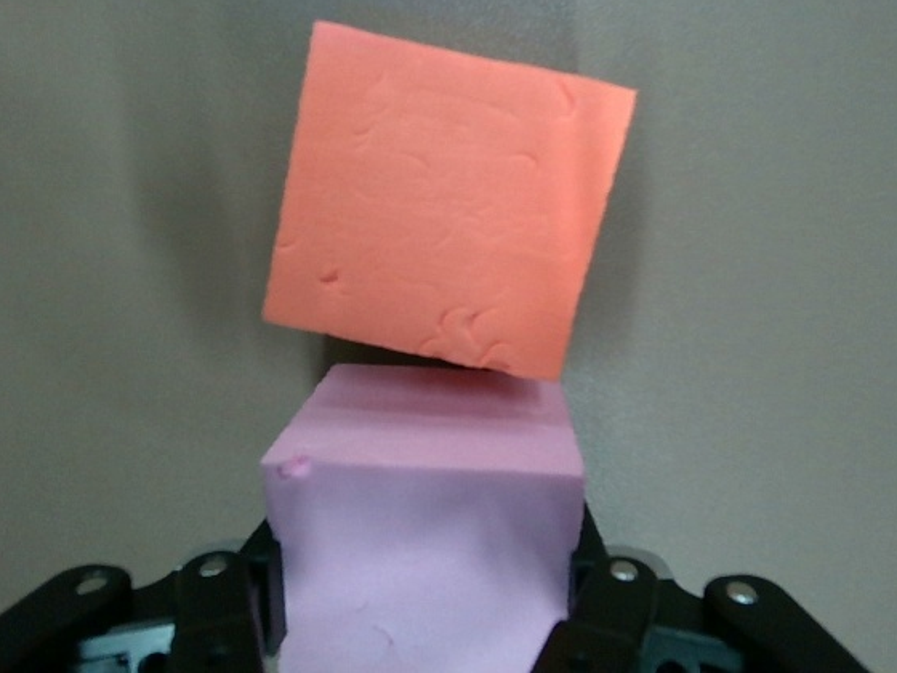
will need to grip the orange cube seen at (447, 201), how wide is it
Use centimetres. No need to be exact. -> Close to 6 centimetres.
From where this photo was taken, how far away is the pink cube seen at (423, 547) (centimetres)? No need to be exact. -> I'd say 12 centimetres.
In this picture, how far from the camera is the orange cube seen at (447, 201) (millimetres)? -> Roughly 119 millimetres.
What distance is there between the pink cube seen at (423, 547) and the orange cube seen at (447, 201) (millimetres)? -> approx 68 millimetres
